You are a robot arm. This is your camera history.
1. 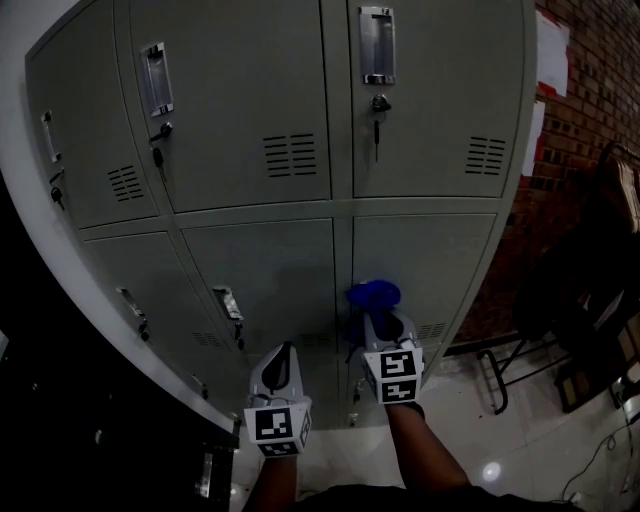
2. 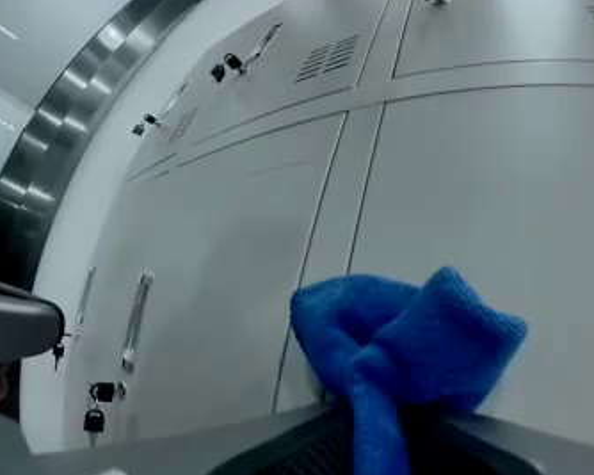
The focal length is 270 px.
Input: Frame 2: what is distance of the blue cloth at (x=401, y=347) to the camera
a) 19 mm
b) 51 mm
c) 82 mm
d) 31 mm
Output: c
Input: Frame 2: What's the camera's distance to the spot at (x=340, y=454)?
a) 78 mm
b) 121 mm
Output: a
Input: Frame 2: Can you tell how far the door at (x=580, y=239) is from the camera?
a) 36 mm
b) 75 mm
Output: b
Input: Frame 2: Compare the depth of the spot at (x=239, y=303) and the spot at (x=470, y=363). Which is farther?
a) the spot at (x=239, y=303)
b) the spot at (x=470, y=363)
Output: a
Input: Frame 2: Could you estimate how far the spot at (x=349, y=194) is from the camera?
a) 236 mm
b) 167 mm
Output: b
